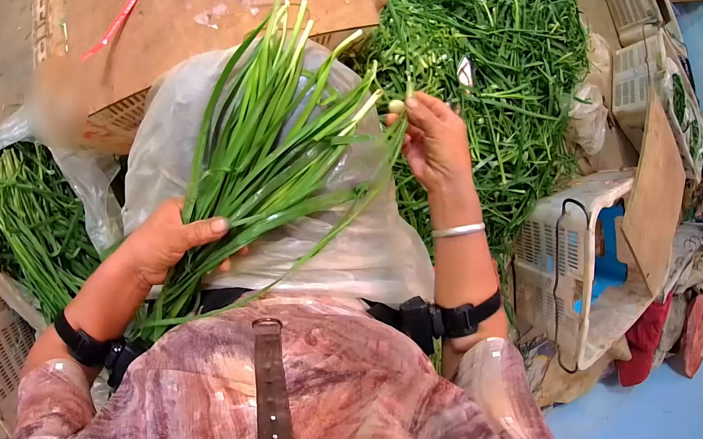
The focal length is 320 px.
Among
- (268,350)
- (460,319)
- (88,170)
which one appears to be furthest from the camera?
(88,170)

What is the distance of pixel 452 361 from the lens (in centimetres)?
34.0

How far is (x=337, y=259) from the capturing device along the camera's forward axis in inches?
13.58

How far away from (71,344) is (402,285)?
391 millimetres

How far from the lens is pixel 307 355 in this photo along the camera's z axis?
0.700 ft

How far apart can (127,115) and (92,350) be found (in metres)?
0.371

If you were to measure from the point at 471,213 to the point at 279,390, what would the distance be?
25.3 centimetres

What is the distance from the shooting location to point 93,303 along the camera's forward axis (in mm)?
226

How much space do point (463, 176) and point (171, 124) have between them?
31.5 cm

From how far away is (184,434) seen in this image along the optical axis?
0.467 ft

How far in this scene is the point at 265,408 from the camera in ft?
0.553

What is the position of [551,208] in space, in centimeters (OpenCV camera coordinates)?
(55.6, -2.2, 75.8)

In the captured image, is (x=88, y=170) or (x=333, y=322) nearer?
(x=333, y=322)

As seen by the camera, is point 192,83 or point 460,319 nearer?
point 192,83

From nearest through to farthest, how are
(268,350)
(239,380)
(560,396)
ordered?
1. (239,380)
2. (268,350)
3. (560,396)

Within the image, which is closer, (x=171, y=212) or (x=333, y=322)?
(x=333, y=322)

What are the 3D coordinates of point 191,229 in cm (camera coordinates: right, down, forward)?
(-14.2, 1.1, 26.1)

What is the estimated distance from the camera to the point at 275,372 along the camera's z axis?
7.68 inches

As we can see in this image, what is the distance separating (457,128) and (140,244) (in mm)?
340

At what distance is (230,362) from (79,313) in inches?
7.25

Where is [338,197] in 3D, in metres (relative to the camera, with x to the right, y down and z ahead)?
(-0.013, -0.023, 0.334)

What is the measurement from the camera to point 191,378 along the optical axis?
17.5 centimetres

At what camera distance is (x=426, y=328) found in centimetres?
35.1
